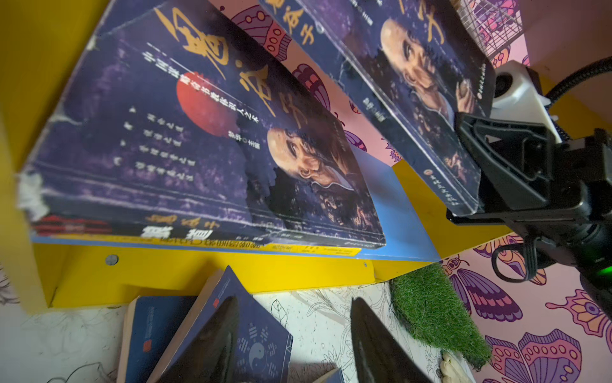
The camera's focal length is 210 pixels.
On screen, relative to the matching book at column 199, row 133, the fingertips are lower.
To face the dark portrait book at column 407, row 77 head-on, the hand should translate 6.9 cm right and 8.5 cm up.
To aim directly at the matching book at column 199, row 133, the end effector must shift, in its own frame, up.
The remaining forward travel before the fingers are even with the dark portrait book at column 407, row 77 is 8.6 cm.
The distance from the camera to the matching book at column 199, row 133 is 10.5 cm.
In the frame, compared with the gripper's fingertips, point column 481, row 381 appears lower.
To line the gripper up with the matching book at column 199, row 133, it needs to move 4.8 cm left.
